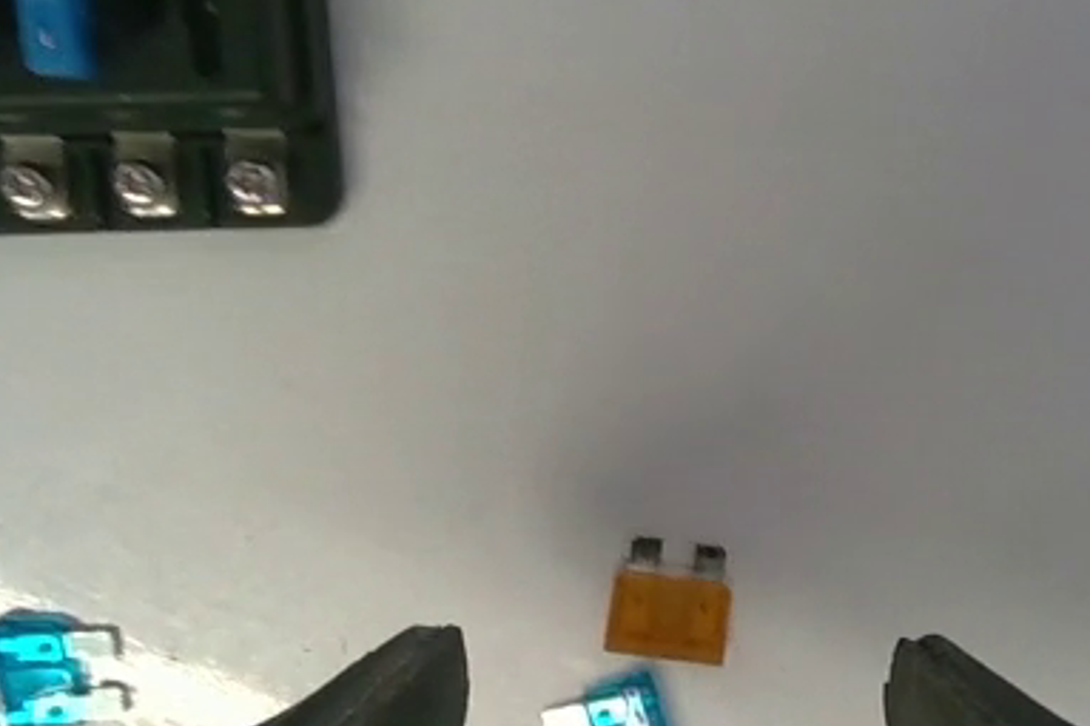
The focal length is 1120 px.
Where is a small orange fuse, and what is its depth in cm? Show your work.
Pixel: (667, 613)
Edge pixels: (613, 594), (729, 607)
Size in pixels = √((729 - 613)² + (607 - 594)²) = 117 px
Real size ≈ 1.8 cm
Depth = focal length × real size / size in pixels = 1120 × 1.8 / 117 = 17.2 cm
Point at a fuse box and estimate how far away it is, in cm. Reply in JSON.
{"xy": [58, 27], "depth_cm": 12.5}
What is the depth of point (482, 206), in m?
0.158
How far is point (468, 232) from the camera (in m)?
0.158
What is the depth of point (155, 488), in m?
0.166
